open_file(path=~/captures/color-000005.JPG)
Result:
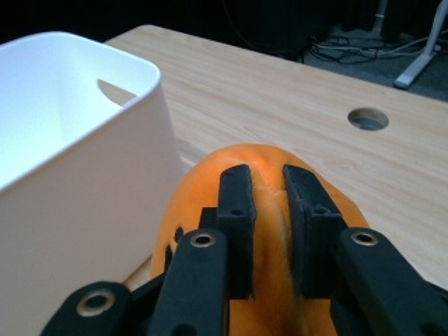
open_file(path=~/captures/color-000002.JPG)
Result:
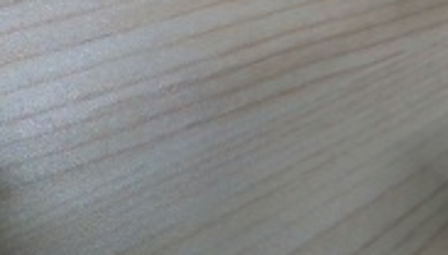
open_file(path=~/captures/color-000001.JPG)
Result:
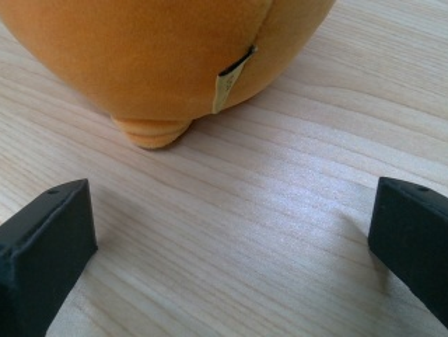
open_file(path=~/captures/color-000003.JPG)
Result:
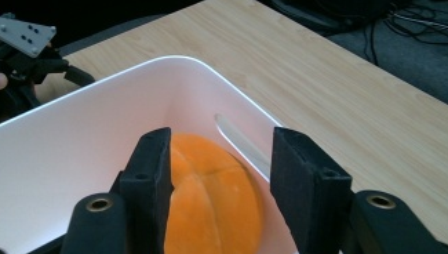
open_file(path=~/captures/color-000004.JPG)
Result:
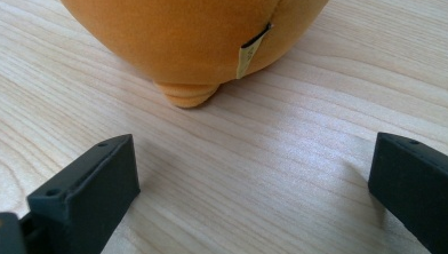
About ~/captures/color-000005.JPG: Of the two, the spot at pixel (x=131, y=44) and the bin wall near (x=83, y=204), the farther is the spot at pixel (x=131, y=44).
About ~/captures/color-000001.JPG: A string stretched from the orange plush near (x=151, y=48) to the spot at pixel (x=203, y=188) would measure 56 mm.
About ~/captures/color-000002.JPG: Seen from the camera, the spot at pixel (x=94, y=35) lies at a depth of 108 mm.
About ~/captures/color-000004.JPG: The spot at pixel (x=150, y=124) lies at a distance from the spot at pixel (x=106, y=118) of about 21 mm.
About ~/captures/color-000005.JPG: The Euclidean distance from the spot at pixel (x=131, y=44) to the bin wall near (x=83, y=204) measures 515 mm.
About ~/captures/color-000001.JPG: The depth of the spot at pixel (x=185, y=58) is 70 mm.
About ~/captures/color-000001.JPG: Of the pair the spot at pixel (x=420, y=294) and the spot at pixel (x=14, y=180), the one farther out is the spot at pixel (x=14, y=180).
